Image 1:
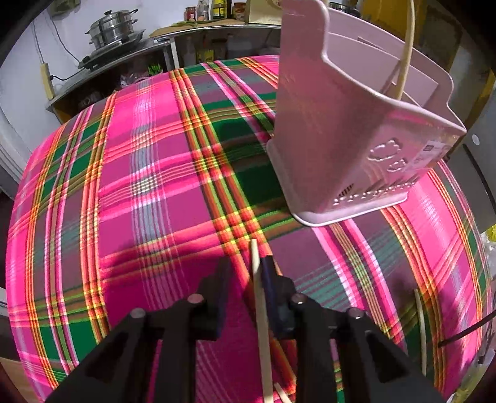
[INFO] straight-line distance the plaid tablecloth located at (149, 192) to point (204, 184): 0.051m
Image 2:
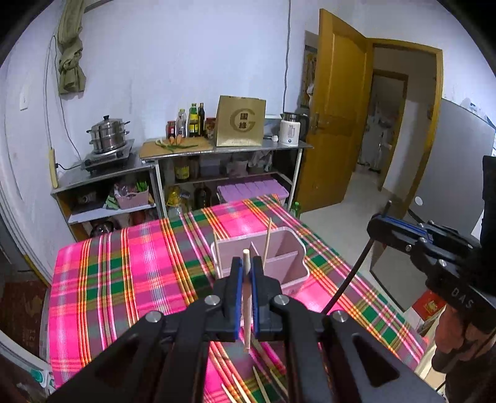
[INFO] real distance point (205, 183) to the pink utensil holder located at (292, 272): 1.372m
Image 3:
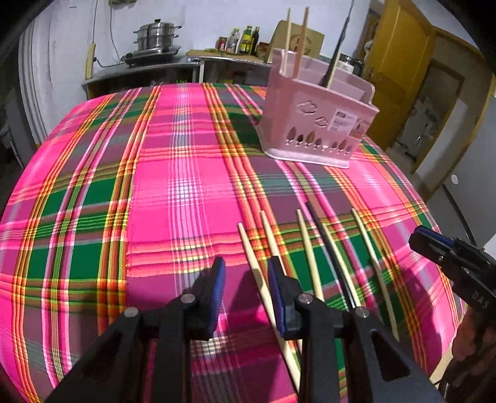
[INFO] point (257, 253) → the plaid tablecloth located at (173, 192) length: 0.100m
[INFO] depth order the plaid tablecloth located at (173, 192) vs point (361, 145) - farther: Point (361, 145)
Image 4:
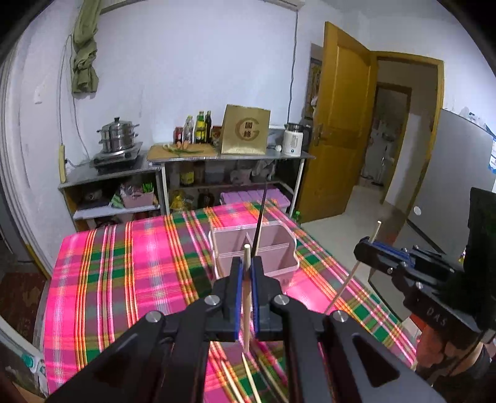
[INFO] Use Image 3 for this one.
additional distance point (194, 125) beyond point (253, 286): 0.129m
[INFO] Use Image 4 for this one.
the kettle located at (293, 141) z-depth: 1.265m
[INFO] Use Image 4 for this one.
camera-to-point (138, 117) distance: 1.168m
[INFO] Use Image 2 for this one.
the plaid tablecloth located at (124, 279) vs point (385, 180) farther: Point (385, 180)
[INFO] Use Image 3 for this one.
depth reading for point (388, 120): 1.295m
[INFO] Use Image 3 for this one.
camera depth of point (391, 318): 0.127m
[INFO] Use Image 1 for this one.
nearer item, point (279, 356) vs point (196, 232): Point (279, 356)
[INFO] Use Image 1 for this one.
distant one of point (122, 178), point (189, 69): Point (189, 69)
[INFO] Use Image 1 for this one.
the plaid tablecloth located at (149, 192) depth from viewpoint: 0.152m
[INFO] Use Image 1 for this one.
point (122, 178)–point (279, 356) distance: 0.201m
